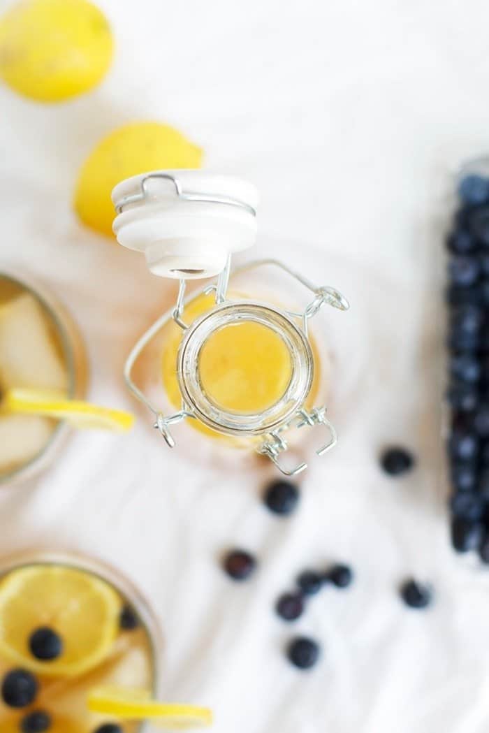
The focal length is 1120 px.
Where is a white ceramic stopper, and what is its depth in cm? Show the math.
Pixel: (186, 220)
Edge pixels: (117, 217), (256, 223)
Size in pixels = √((256 − 117)² + (223 − 217)²) = 139 px
True size ≈ 4.6 cm
Distance = focal length × true size / size in pixels = 1120 × 4.6 / 139 = 37.1 cm
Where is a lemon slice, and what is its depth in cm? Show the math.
Pixel: (147, 708)
Edge pixels: (88, 697), (211, 720)
Size in pixels = √((211 − 88)² + (720 − 697)²) = 125 px
True size ≈ 5.4 cm
Distance = focal length × true size / size in pixels = 1120 × 5.4 / 125 = 48.4 cm
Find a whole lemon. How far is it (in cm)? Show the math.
Pixel: (125, 165)
Edge pixels: (74, 205), (177, 131)
Size in pixels = √((177 − 74)² + (205 − 131)²) = 127 px
True size ≈ 5.4 cm
Distance = focal length × true size / size in pixels = 1120 × 5.4 / 127 = 47.6 cm
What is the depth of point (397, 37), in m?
0.520
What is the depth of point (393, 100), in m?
0.523
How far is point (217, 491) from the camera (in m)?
0.528
